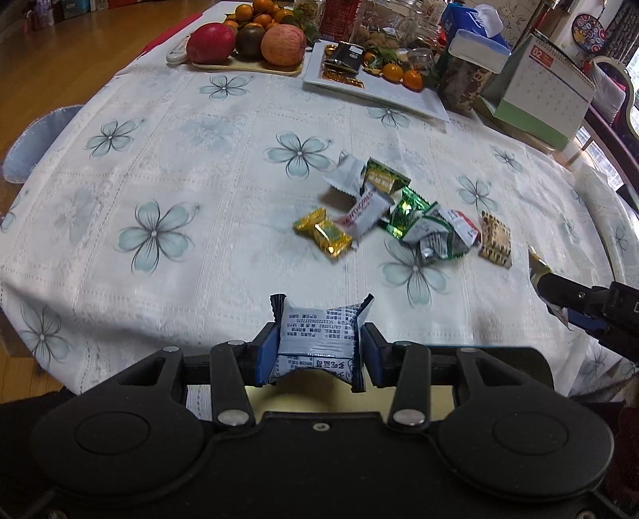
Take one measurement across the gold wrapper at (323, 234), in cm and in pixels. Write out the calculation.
True size ≈ 4.9 cm
Edges: (306, 215), (341, 253)
Apparent size = √((341 - 306)² + (253 - 215)²) = 52 px
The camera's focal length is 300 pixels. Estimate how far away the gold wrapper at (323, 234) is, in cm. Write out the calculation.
Depth = focal length · true size / apparent size = 300 · 4.9 / 52 = 28.3 cm
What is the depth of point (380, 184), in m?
0.30
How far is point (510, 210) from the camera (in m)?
0.39
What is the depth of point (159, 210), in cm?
25.7
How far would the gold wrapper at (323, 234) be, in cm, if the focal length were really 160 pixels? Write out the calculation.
Depth = focal length · true size / apparent size = 160 · 4.9 / 52 = 15.1 cm
